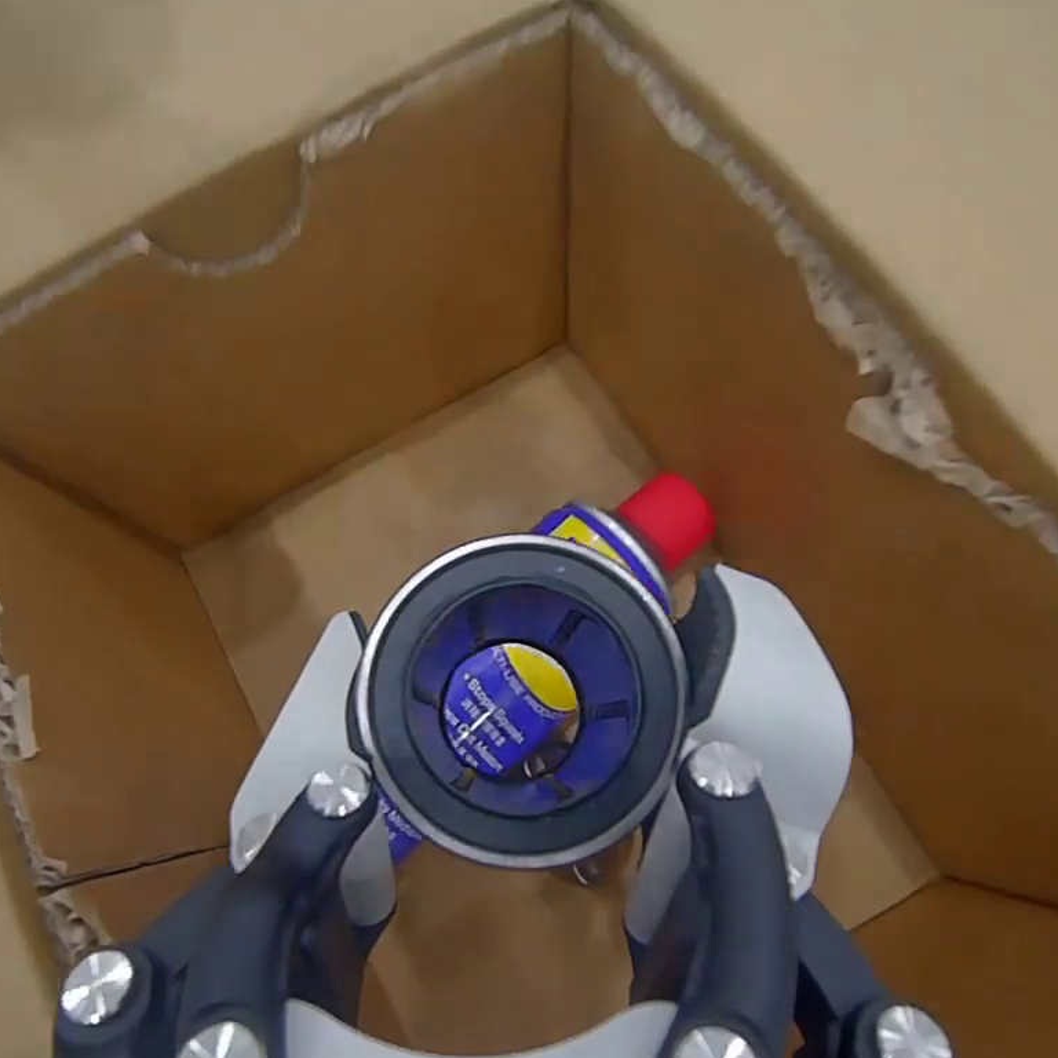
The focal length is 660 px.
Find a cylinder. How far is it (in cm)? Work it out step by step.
Location: (522, 564)
Edges: (366, 758), (681, 645)
Size in the image = sqrt((681 - 366)^2 + (758 - 645)^2) = 335 px
True size ≈ 4.7 cm
Distance = focal length * true size / size in the image = 660 * 4.7 / 335 = 9.3 cm
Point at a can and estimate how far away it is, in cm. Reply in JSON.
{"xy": [664, 511], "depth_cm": 26.5}
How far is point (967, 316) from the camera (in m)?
0.138
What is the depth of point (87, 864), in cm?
15.5
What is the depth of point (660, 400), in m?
0.271
